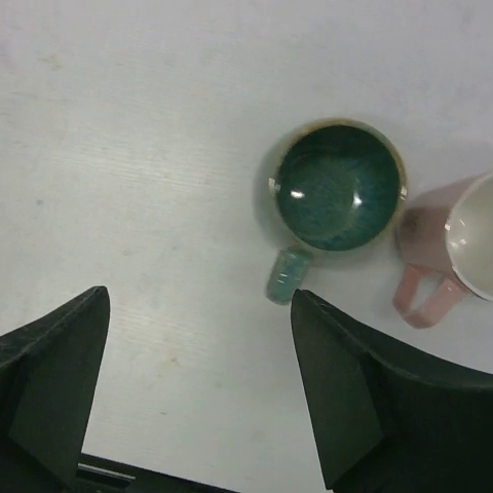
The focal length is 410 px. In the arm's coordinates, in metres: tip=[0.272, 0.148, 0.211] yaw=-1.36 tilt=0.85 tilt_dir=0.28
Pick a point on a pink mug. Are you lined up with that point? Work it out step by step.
Pink mug: at (468, 231)
Going straight down, the gripper lands at: (226, 262)
Error right in the picture ~ 0.169 m
Error up in the picture ~ 0.026 m
Picture right, in the arm's axes = (cos(yaw), sin(yaw)) = (cos(-1.36), sin(-1.36)) = (0.209, -0.978)
Picture up, in the arm's axes = (-sin(yaw), cos(yaw)) = (0.978, 0.209)
Move = error right * picture right + error up * picture up = 0.169 * (0.209, -0.978) + 0.026 * (0.978, 0.209) = (0.061, -0.160) m
Target = tip + move = (0.272, 0.148) + (0.061, -0.160) = (0.333, -0.012) m
Distance to move = sqrt(0.061**2 + (-0.160)**2) = 0.171 m
Lined up (within 0.02 m)? 0.171 >= 0.02, so no
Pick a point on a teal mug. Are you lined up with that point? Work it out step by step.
Teal mug: at (338, 180)
Going straight down, the gripper lands at: (226, 262)
Error right in the picture ~ 0.093 m
Error up in the picture ~ 0.069 m
Picture right, in the arm's axes = (cos(yaw), sin(yaw)) = (cos(-1.36), sin(-1.36)) = (0.209, -0.978)
Picture up, in the arm's axes = (-sin(yaw), cos(yaw)) = (0.978, 0.209)
Move = error right * picture right + error up * picture up = 0.093 * (0.209, -0.978) + 0.069 * (0.978, 0.209) = (0.087, -0.077) m
Target = tip + move = (0.272, 0.148) + (0.087, -0.077) = (0.359, 0.071) m
Distance to move = sqrt(0.087**2 + (-0.077)**2) = 0.116 m
Lined up (within 0.02 m)? 0.116 >= 0.02, so no
